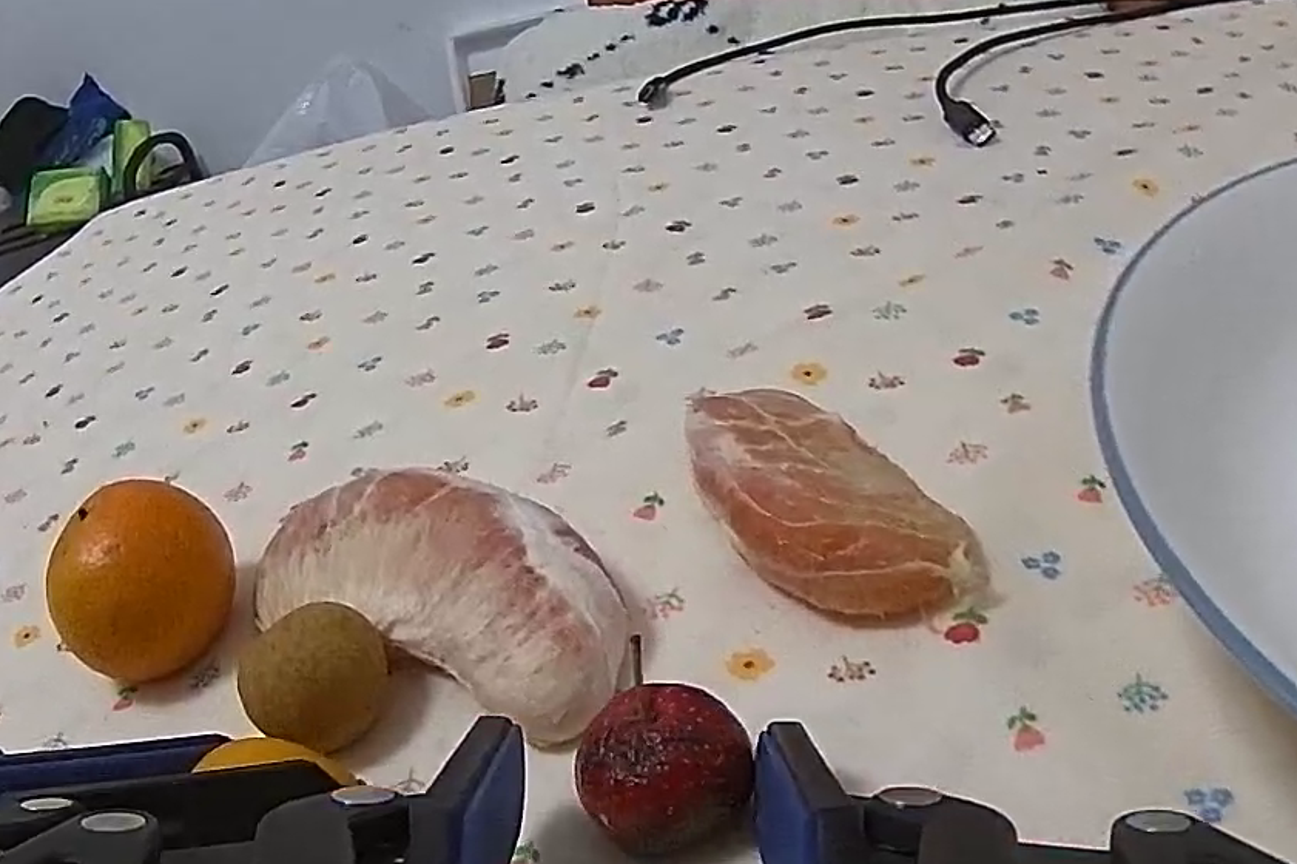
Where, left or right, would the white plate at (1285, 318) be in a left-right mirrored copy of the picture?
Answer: Left
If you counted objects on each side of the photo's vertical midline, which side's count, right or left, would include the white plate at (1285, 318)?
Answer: Right
